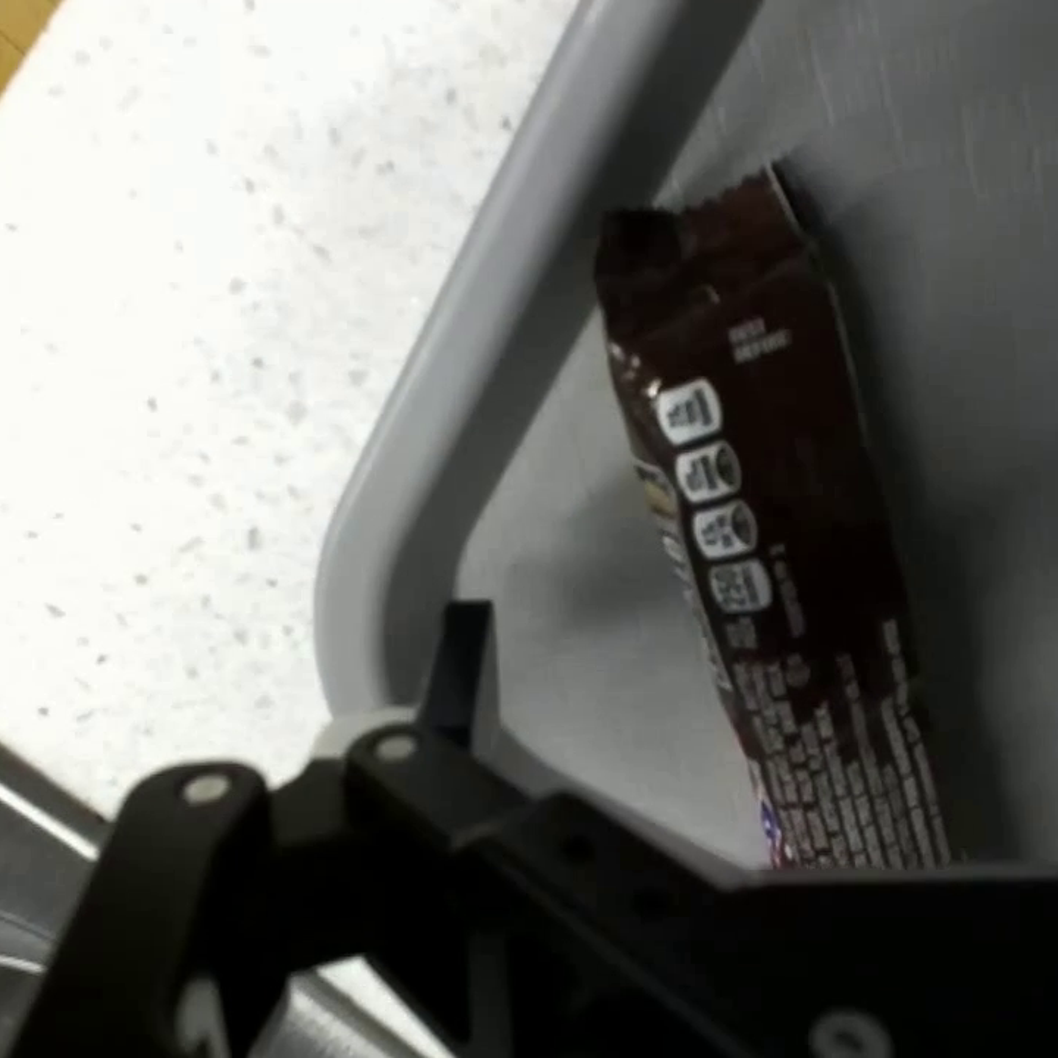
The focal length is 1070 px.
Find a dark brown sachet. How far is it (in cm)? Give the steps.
Pixel: (779, 485)
Endpoints: (672, 558), (886, 509)
Size in the image = √((886 - 672)² + (558 - 509)²) = 220 px
True size ≈ 3.0 cm
Distance from the camera = focal length × true size / size in the image = 1070 × 3.0 / 220 = 14.6 cm
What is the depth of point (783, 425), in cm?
14.2
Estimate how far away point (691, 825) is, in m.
0.20
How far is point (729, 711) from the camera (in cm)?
16.2
